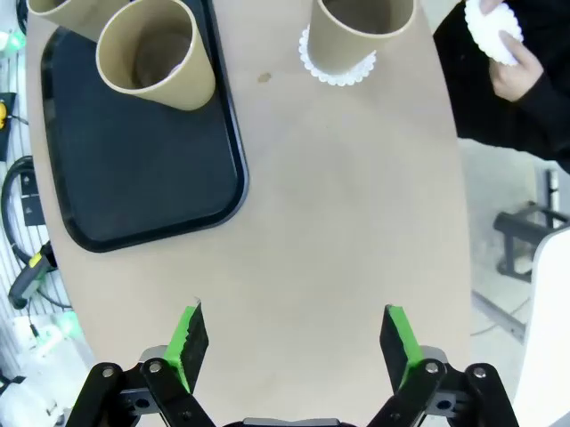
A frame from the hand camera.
1. What is the distance between the camera and the white lacy coaster at 337,76?
1. 15.4 cm
2. 23.8 cm
3. 36.7 cm
3.
2. How far is the surface at 444,287 from me, looking through this camera?
1. 76.5 cm
2. 42.5 cm
3. 247.8 cm
4. 137.7 cm
2.
3. What's the depth to the surface at 347,150?
1. 38.5 cm
2. 18.7 cm
1.
